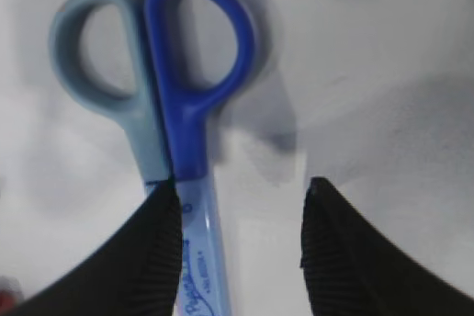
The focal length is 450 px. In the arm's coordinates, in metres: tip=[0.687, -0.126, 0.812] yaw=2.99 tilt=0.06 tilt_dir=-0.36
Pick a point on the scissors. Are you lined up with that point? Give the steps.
Scissors: at (163, 117)
Where the gripper would land: (240, 171)
Offset right in the image ≈ -0.020 m
Offset up in the image ≈ 0.019 m
Image right, in the arm's axes = (cos(yaw), sin(yaw)) = (cos(2.99), sin(2.99)) = (-0.989, 0.151)
Image up, in the arm's axes = (-sin(yaw), cos(yaw)) = (-0.151, -0.989)
Move = offset right * image right + offset up * image up = -0.020 * (-0.989, 0.151) + 0.019 * (-0.151, -0.989) = (0.017, -0.022) m
New position = tip + move = (0.687, -0.126) + (0.017, -0.022) = (0.704, -0.148) m
Length of the move = sqrt(0.017^2 + (-0.022)^2) = 0.028 m
Lined up (within 0.02 m)? 0.028 >= 0.02, so no
